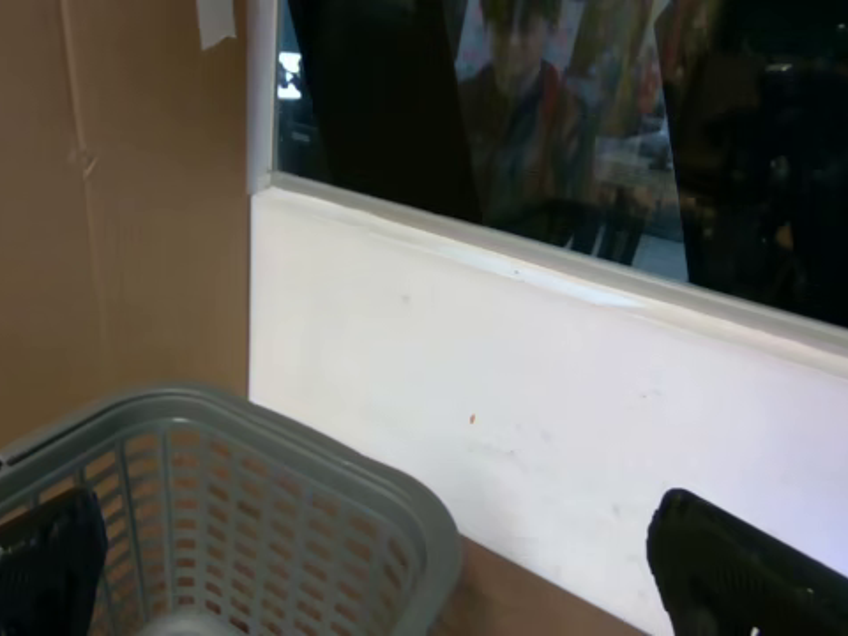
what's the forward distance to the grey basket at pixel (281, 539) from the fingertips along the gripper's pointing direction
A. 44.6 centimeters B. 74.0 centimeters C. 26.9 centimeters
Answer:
C. 26.9 centimeters
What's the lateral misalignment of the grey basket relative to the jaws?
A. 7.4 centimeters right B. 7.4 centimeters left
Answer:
B. 7.4 centimeters left
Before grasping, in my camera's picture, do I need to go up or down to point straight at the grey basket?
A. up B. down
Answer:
B. down
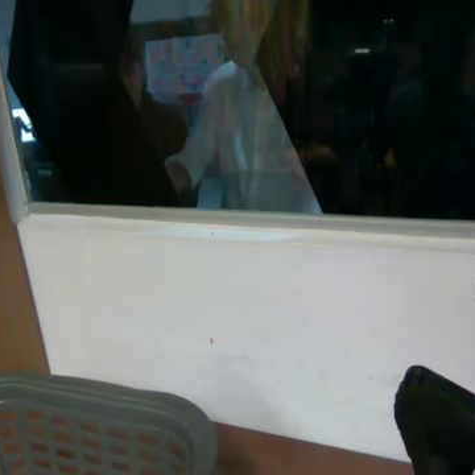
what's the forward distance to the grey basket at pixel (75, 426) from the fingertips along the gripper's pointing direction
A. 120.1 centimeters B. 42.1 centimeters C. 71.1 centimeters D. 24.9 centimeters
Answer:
D. 24.9 centimeters
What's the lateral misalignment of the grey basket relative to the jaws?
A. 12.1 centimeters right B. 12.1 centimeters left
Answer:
B. 12.1 centimeters left
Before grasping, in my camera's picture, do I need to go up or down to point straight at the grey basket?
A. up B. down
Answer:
B. down
